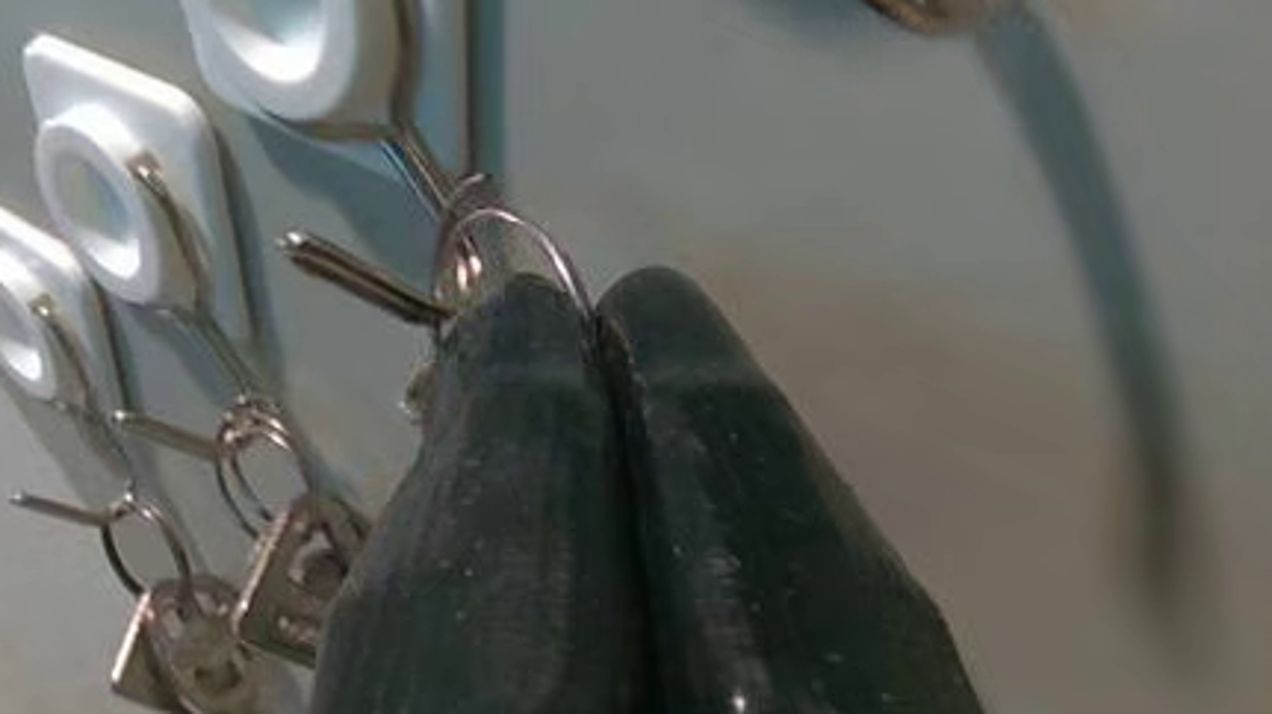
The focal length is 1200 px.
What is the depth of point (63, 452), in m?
0.255
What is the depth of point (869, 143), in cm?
8.7
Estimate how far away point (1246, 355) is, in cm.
7.8
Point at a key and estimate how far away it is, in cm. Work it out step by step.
Position in the image: (311, 547)
Opposite edges: (269, 649), (330, 499)
Size in the image = √((330 − 269)² + (649 − 499)²) = 162 px
Real size ≈ 2.2 cm
Distance = focal length × real size / size in the image = 1200 × 2.2 / 162 = 16.3 cm
